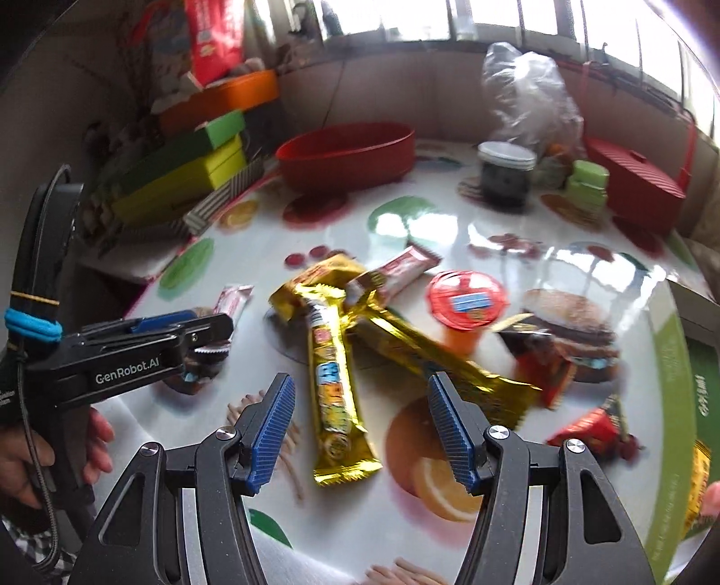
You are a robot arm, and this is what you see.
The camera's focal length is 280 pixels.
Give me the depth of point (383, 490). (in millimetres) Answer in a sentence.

From the viewpoint of this photo, point (383, 490) is 123 millimetres away.

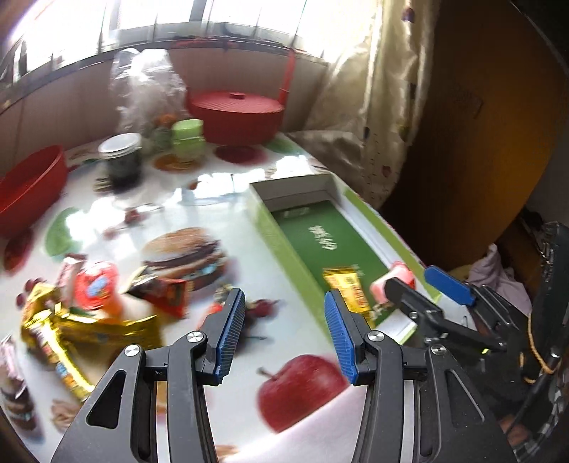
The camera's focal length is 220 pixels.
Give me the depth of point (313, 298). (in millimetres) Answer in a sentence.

From the viewpoint of this photo, point (313, 298) is 195 millimetres away.

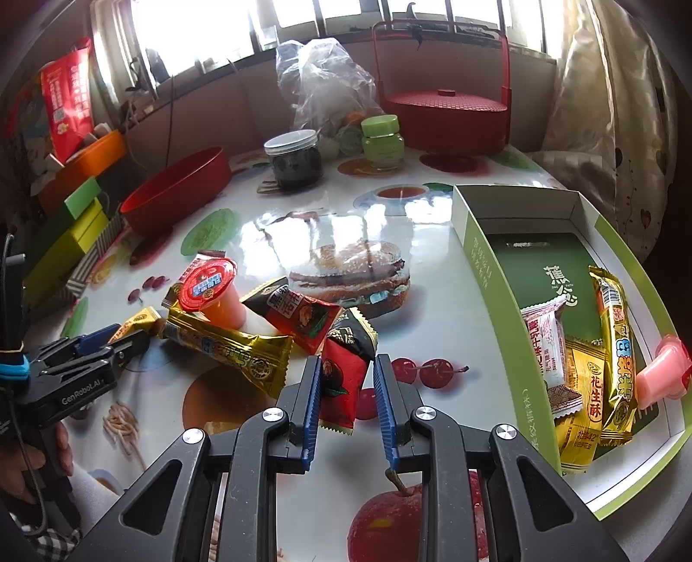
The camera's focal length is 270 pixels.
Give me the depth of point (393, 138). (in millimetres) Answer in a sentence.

From the viewpoint of this photo, point (393, 138) is 292 millimetres away.

